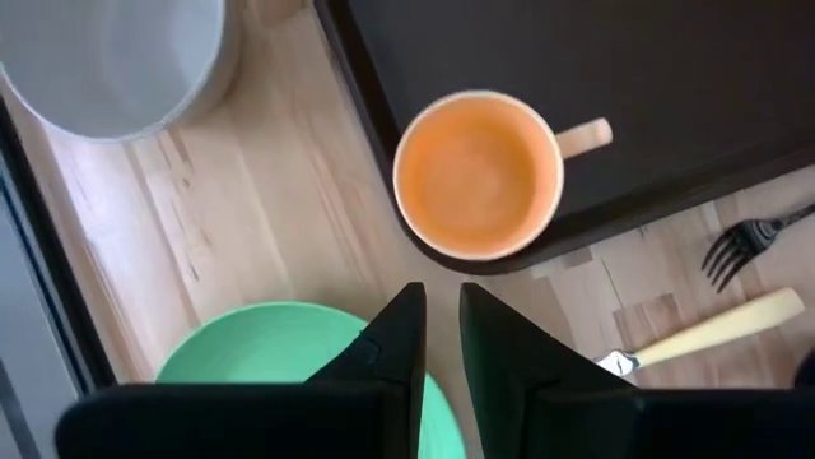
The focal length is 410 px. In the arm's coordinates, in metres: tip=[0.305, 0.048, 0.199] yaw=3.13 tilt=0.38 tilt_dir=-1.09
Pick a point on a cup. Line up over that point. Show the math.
Cup: at (481, 153)
Going straight down, the gripper lands at: (469, 266)
Error right in the picture ≈ 0.004 m
Error up in the picture ≈ 0.072 m
Picture right, in the arm's axes = (cos(yaw), sin(yaw)) = (cos(3.13), sin(3.13)) = (-1.000, 0.012)
Picture up, in the arm's axes = (-sin(yaw), cos(yaw)) = (-0.012, -1.000)
Move = error right * picture right + error up * picture up = 0.004 * (-1.000, 0.012) + 0.072 * (-0.012, -1.000) = (-0.005, -0.072) m
Target = tip + move = (0.305, 0.048) + (-0.005, -0.072) = (0.300, -0.024) m
Length of the move = sqrt((-0.005)^2 + (-0.072)^2) = 0.072 m
Already lined up (within 0.02 m)? 0.072 >= 0.02, so no
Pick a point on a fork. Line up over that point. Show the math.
Fork: at (745, 241)
Going straight down, the gripper lands at: (469, 266)
Error right in the picture ≈ 0.182 m
Error up in the picture ≈ 0.010 m
Picture right, in the arm's axes = (cos(yaw), sin(yaw)) = (cos(3.13), sin(3.13)) = (-1.000, 0.012)
Picture up, in the arm's axes = (-sin(yaw), cos(yaw)) = (-0.012, -1.000)
Move = error right * picture right + error up * picture up = 0.182 * (-1.000, 0.012) + 0.010 * (-0.012, -1.000) = (-0.182, -0.008) m
Target = tip + move = (0.305, 0.048) + (-0.182, -0.008) = (0.123, 0.040) m
Length of the move = sqrt((-0.182)^2 + (-0.008)^2) = 0.182 m
Already lined up (within 0.02 m)? 0.182 >= 0.02, so no
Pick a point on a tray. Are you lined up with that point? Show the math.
Tray: at (692, 70)
Going straight down, the gripper lands at: (469, 266)
Error right in the picture ≈ 0.145 m
Error up in the picture ≈ 0.126 m
Picture right, in the arm's axes = (cos(yaw), sin(yaw)) = (cos(3.13), sin(3.13)) = (-1.000, 0.012)
Picture up, in the arm's axes = (-sin(yaw), cos(yaw)) = (-0.012, -1.000)
Move = error right * picture right + error up * picture up = 0.145 * (-1.000, 0.012) + 0.126 * (-0.012, -1.000) = (-0.147, -0.124) m
Target = tip + move = (0.305, 0.048) + (-0.147, -0.124) = (0.158, -0.076) m
Length of the move = sqrt((-0.147)^2 + (-0.124)^2) = 0.192 m
Lined up (within 0.02 m)? 0.192 >= 0.02, so no
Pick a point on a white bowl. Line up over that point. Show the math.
White bowl: at (117, 65)
Going straight down, the gripper lands at: (469, 266)
Error right in the picture ≈ -0.283 m
Error up in the picture ≈ 0.151 m
Picture right, in the arm's axes = (cos(yaw), sin(yaw)) = (cos(3.13), sin(3.13)) = (-1.000, 0.012)
Picture up, in the arm's axes = (-sin(yaw), cos(yaw)) = (-0.012, -1.000)
Move = error right * picture right + error up * picture up = -0.283 * (-1.000, 0.012) + 0.151 * (-0.012, -1.000) = (0.281, -0.154) m
Target = tip + move = (0.305, 0.048) + (0.281, -0.154) = (0.586, -0.106) m
Length of the move = sqrt(0.281^2 + (-0.154)^2) = 0.320 m
Already lined up (within 0.02 m)? 0.320 >= 0.02, so no
